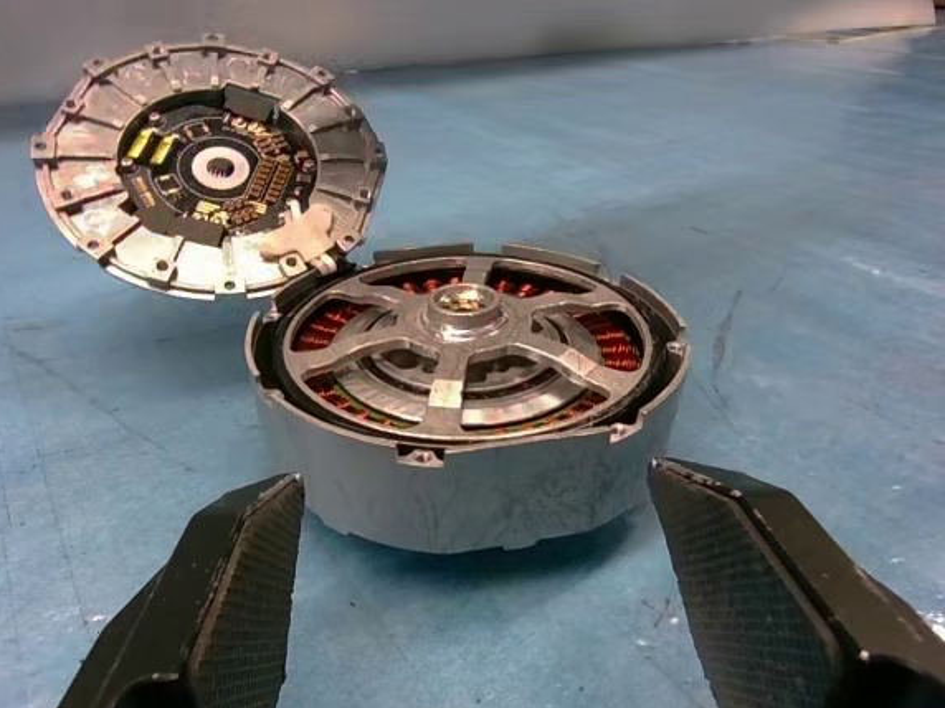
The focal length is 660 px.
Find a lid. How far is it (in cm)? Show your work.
Pixel: (212, 169)
Opposite edges: (50, 120), (367, 219)
Span in pixels = √((367 - 50)² + (219 - 120)²) = 332 px
Actual span ≈ 8.8 cm
Distance from the camera = focal length × actual span / span in pixels = 660 × 8.8 / 332 = 17.5 cm
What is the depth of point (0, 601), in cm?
12.7
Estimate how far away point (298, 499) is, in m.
0.113
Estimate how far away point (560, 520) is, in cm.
12.5
